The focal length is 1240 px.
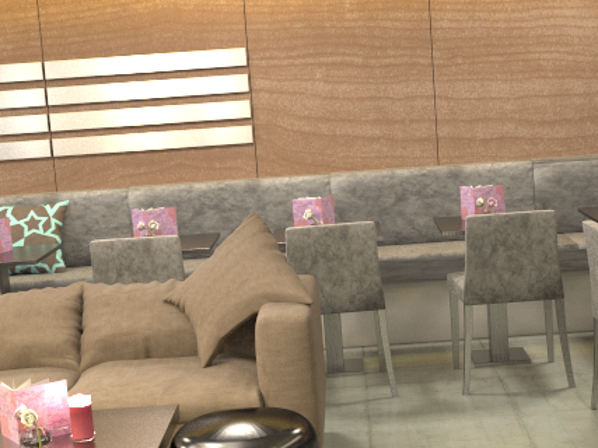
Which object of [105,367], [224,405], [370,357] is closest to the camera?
[224,405]

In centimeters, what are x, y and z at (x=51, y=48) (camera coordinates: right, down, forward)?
(-130, -92, 655)

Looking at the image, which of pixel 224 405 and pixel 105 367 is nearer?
pixel 224 405

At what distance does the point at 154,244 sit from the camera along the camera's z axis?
5.15m

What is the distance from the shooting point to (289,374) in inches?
158

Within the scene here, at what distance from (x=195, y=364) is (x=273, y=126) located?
2.43m

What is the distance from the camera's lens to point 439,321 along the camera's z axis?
245 inches

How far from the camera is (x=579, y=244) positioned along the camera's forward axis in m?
6.05

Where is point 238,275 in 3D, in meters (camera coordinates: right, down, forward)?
(-0.21, 0.18, 4.32)

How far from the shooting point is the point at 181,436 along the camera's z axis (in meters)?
3.46

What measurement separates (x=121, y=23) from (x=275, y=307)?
2.85 m

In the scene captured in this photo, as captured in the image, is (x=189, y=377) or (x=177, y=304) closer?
(x=189, y=377)

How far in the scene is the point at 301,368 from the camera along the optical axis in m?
4.02

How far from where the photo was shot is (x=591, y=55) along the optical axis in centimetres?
647

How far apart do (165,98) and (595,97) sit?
2269 millimetres

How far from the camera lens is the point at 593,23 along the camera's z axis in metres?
6.45

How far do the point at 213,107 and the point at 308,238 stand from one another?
165 centimetres

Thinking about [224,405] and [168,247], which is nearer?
[224,405]

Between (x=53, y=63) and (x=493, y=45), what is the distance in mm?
2308

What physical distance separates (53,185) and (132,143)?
1.58ft

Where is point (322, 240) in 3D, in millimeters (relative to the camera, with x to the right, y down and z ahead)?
(99, 67, 5128)

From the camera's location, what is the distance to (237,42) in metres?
6.52

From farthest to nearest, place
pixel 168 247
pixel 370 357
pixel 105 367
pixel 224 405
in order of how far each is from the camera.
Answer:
pixel 370 357
pixel 168 247
pixel 105 367
pixel 224 405
